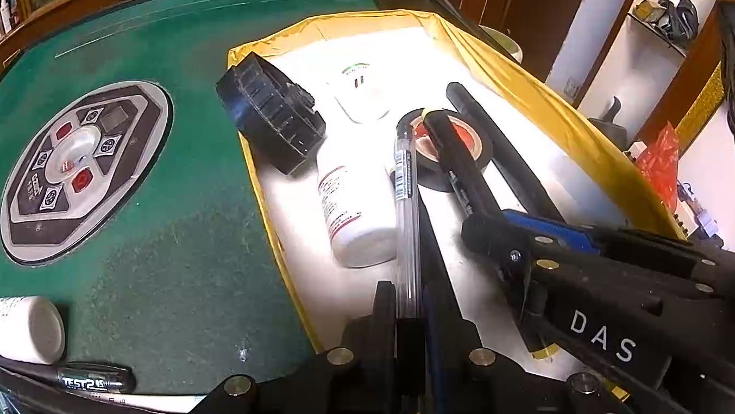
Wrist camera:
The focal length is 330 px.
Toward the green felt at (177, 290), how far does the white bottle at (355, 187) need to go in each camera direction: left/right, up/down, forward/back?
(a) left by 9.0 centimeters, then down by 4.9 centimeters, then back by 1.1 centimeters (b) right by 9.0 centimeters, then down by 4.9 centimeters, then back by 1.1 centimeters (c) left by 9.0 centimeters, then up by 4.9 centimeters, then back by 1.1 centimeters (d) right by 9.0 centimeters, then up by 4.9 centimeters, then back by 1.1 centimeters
a
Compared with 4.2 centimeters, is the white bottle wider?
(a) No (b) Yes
a
